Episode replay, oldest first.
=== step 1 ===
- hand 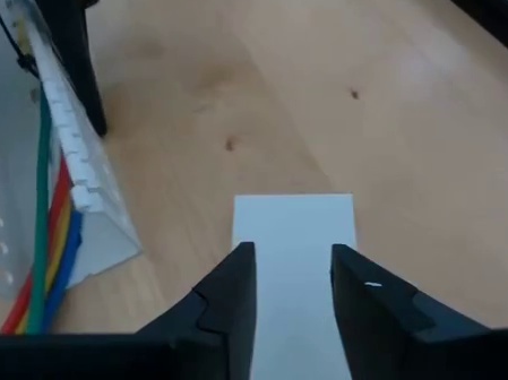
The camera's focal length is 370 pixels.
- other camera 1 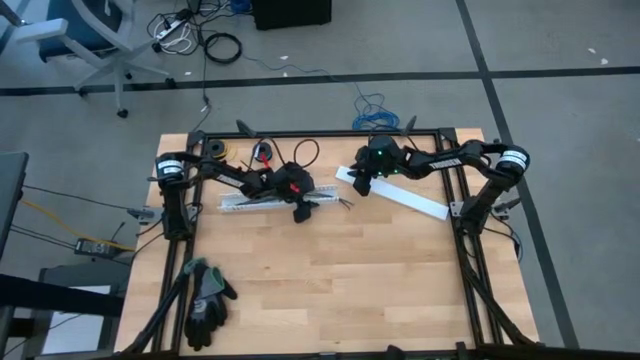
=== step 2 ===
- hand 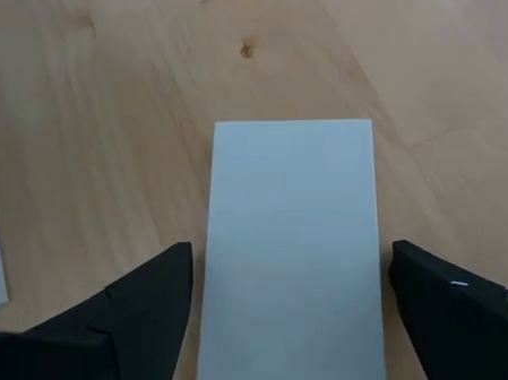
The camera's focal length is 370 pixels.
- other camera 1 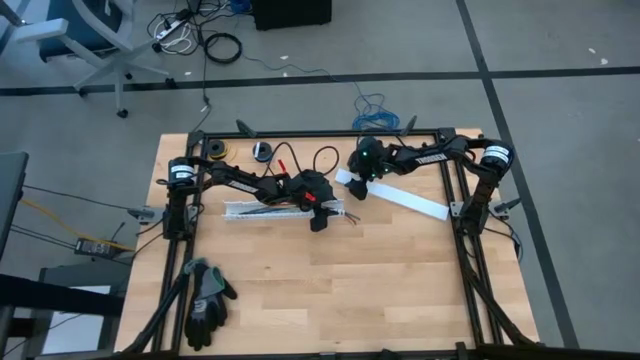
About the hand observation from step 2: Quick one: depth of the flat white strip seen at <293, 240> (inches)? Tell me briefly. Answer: About 4.0 inches.
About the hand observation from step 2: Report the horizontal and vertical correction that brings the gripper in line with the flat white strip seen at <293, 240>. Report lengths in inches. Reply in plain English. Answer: Needs 0.0 inches to the right and 0.3 inches up to point at the flat white strip seen at <293, 240>.
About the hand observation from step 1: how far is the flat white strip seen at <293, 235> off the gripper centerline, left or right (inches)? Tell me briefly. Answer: 0.3 inches to the right, more or less.
